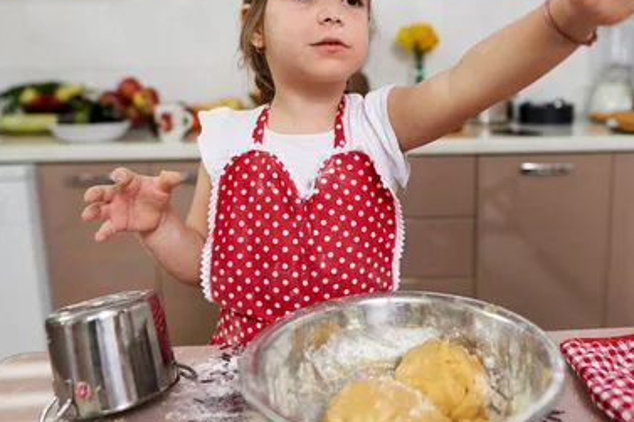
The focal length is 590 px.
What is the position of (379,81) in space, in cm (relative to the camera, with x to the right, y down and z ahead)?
(23, -48, 215)

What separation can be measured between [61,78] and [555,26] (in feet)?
6.49

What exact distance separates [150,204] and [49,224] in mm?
1091

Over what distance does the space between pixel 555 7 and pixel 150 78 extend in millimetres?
1835

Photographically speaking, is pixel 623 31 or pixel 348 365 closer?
pixel 348 365

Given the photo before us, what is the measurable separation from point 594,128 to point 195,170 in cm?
124

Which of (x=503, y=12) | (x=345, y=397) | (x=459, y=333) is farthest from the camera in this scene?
(x=503, y=12)

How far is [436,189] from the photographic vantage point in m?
1.69

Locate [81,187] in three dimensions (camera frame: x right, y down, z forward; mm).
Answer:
(-647, -69, 1737)

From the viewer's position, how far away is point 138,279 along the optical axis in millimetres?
1804

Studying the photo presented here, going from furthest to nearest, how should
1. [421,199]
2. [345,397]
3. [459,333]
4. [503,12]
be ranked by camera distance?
1. [503,12]
2. [421,199]
3. [459,333]
4. [345,397]

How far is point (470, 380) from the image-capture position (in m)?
0.54

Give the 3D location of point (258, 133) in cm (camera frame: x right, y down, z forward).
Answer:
(-9, -12, 90)

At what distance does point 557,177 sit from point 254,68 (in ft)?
3.48

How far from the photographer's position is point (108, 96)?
198cm

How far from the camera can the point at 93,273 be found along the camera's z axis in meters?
1.81

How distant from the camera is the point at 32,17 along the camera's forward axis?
212cm

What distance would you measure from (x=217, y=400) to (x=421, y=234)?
47.3 inches

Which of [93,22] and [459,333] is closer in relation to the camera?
[459,333]

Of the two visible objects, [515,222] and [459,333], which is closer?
[459,333]

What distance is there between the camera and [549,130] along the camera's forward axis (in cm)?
178

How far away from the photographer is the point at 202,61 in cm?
214

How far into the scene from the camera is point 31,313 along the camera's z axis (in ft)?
5.98
